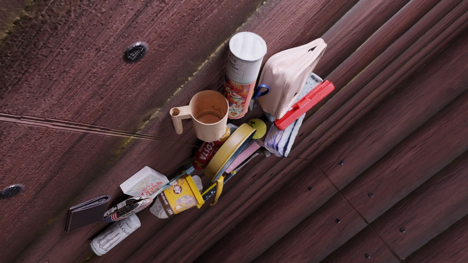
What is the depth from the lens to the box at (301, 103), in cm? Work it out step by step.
Opposite edges: (275, 127), (331, 82)
True span across the line of sight: about 21.5 cm
Span in the image = sqrt((331 - 275)^2 + (127 - 82)^2) = 72 px
Focal length: about 340 px
Depth = focal length * true span / span in the image = 340 * 21.5 / 72 = 101.5 cm
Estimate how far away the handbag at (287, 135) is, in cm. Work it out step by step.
Opposite edges: (271, 115), (271, 153)
True span across the line of sight: about 12.6 cm
Span in the image = 153 - 115 = 38 px
Depth = focal length * true span / span in the image = 340 * 12.6 / 38 = 112.7 cm
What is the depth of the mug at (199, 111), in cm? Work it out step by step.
Opposite edges: (169, 112), (228, 112)
True span across the line of sight: about 13.1 cm
Span in the image = 228 - 169 = 59 px
Depth = focal length * true span / span in the image = 340 * 13.1 / 59 = 75.5 cm
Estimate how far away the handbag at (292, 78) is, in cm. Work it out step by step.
Opposite edges: (322, 38), (275, 118)
True span across the line of sight: about 24.8 cm
Span in the image = sqrt((322 - 275)^2 + (118 - 38)^2) = 93 px
Depth = focal length * true span / span in the image = 340 * 24.8 / 93 = 90.7 cm
